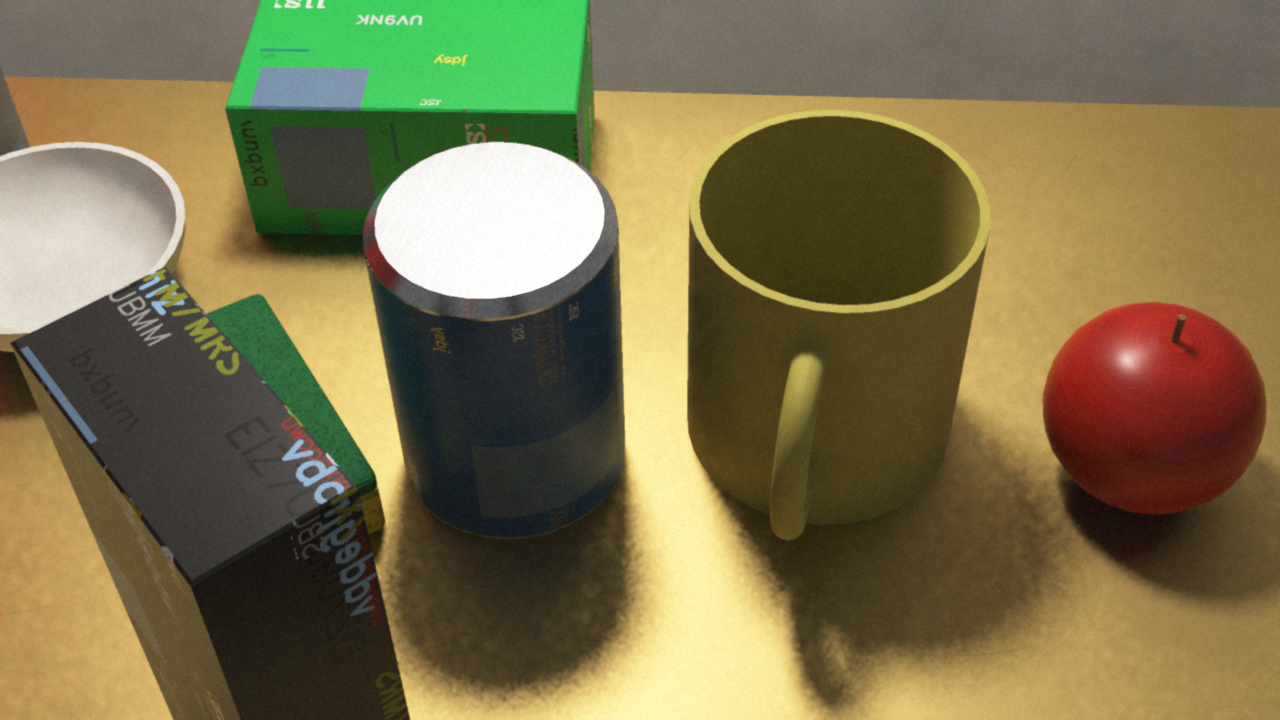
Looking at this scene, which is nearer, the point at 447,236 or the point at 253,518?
the point at 253,518

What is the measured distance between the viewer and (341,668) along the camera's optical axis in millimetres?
371

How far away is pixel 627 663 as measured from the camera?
50.3 centimetres

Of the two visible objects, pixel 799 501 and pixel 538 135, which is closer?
pixel 799 501

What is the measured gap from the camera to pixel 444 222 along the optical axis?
47.6 centimetres

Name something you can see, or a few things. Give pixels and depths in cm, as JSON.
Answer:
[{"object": "can", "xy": [501, 335], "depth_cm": 46.0}, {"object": "box", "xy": [398, 96], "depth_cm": 59.1}]

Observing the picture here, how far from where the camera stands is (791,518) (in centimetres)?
47.8

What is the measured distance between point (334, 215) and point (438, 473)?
15.1cm

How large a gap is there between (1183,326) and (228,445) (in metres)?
0.295

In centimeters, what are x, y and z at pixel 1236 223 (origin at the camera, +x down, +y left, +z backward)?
(-5.2, -22.7, -63.1)

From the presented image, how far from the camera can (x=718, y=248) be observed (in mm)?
540

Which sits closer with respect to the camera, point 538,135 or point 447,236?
point 447,236

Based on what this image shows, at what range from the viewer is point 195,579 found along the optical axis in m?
0.321

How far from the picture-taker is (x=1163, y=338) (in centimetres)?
50.5

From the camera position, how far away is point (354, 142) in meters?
0.598

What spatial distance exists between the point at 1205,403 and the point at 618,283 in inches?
7.06

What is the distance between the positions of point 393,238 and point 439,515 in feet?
0.346

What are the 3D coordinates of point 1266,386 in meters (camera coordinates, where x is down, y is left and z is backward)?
(0.009, -0.218, -0.575)
